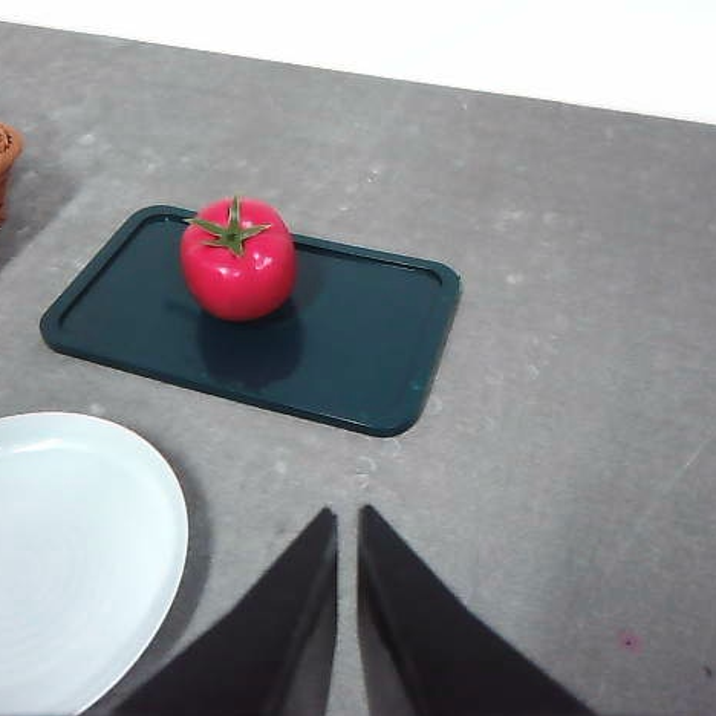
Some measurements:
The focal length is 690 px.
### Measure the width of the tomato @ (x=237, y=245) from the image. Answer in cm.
Roughly 7.2 cm

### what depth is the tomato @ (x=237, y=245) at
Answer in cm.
Roughly 43.7 cm

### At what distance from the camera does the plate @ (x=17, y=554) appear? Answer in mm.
Roughly 362 mm

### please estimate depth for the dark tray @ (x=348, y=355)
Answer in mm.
Roughly 454 mm

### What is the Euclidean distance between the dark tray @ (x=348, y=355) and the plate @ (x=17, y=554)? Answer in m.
Roughly 0.223 m

